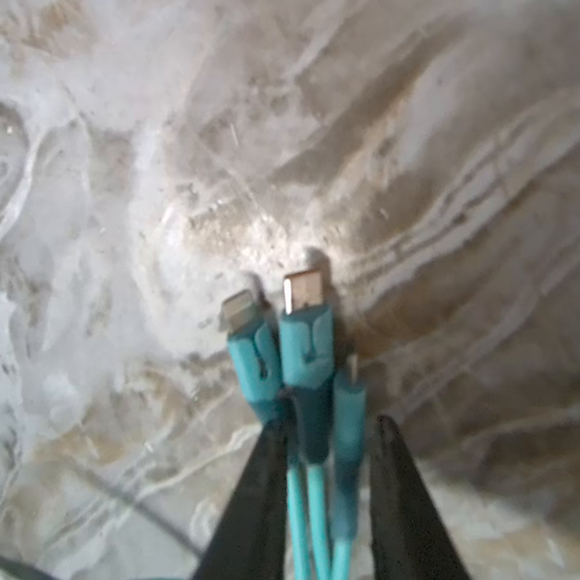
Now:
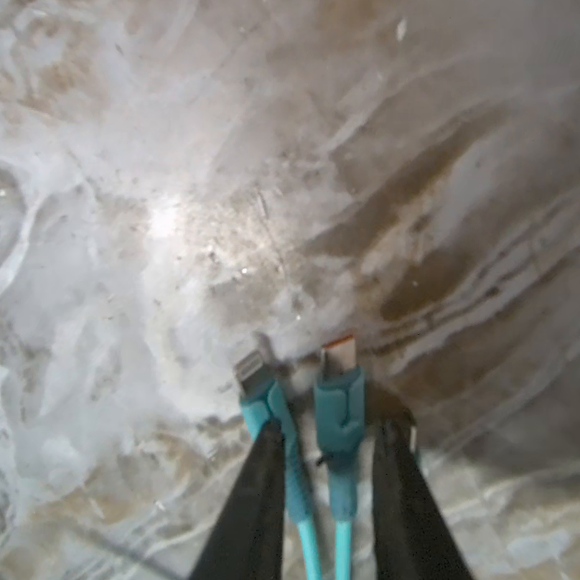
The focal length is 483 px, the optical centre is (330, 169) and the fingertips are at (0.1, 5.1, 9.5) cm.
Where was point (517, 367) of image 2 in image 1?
[489, 302]
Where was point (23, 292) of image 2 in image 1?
[27, 227]
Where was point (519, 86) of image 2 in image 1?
out of view
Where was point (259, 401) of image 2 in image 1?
[246, 340]
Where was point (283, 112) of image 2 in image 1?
[251, 37]
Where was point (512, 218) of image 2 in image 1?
[476, 138]
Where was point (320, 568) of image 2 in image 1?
[303, 520]
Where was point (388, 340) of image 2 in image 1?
[358, 273]
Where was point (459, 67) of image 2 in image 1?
out of view
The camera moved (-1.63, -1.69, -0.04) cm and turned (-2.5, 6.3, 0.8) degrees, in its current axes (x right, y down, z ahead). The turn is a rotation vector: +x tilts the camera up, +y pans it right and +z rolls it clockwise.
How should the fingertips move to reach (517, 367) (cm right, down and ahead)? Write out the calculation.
Match in image 1: (489, 302)
Lens distortion: small
Without the rotation = (489, 302) rotated by (2.5, -6.3, -0.8) degrees = (432, 274)
Parallax in y = 274 - 367 = -93 px
Pixels from centre = 274 - 169 = 105 px
Depth = (focal length * move down - pixels from centre * move ahead) / parallax = (483 * (-1.69) - 105 * (-0.04)) / (-93) = (-816.27 - (-4.2)) / (-93) = -812.07 / (-93) = 8.7 cm
Right of the camera ≈ 3.4 cm
Down from the camera ≈ 3.4 cm
From the fingertips = (right, down, depth) - fingertips = (3.4, 3.4, 8.7) - (0.1, 5.1, 9.5) = (3.3, -1.7, -0.8) cm
Would closing now pinch that exact spot? no
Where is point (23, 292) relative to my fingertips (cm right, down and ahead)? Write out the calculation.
Match in image 1: (27, 227)
Lens distortion: small
Without the rotation = (27, 227) rotated by (2.5, -6.3, -0.8) degrees = (-50, 214)
Parallax in y = 214 - 292 = -78 px
Pixels from centre = 214 - 169 = 45 px
Depth = (focal length * move down - pixels from centre * move ahead) / parallax = (483 * (-1.69) - 45 * (-0.04)) / (-78) = (-816.27 - (-1.8)) / (-78) = -814.47 / (-78) = 10.4 cm
Right of the camera = (x - centre x) * depth / focal length = (23 - 330) * 10.4 / 483 = -6.6 cm
Down from the camera = (y - centre y) * depth / focal length = (292 - 169) * 10.4 / 483 = 2.6 cm
From the fingertips = (right, down, depth) - fingertips = (-6.6, 2.6, 10.4) - (0.1, 5.1, 9.5) = (-6.7, -2.5, 0.9) cm
Would closing now pinch that exact spot? no
